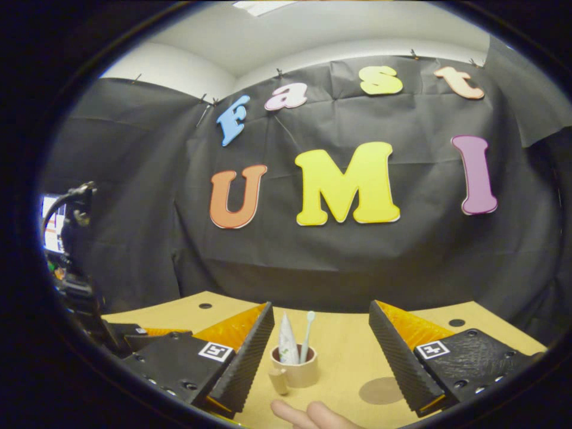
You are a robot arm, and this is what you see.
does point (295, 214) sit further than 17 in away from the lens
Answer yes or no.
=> Yes
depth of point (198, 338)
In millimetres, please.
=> 76 mm
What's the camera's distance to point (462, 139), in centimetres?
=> 38.0 cm
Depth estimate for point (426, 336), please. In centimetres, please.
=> 6.3 cm
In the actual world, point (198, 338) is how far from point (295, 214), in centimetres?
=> 64.9 cm
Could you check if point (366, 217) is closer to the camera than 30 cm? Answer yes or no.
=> No
